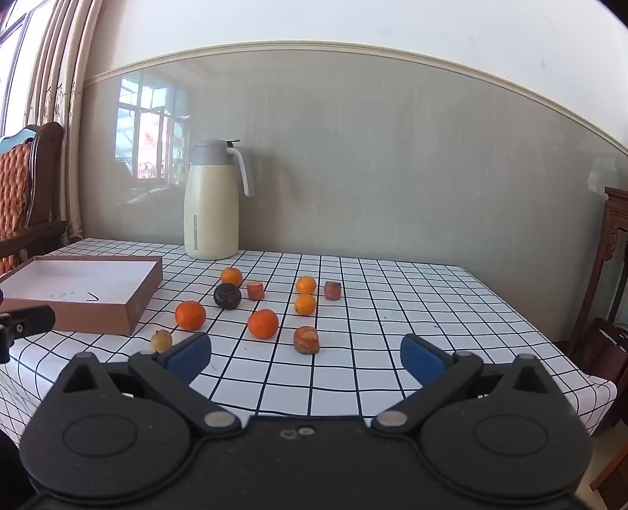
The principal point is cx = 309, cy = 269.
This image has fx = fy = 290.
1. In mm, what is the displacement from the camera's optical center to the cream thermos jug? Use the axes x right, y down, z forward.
(-209, -137, 604)
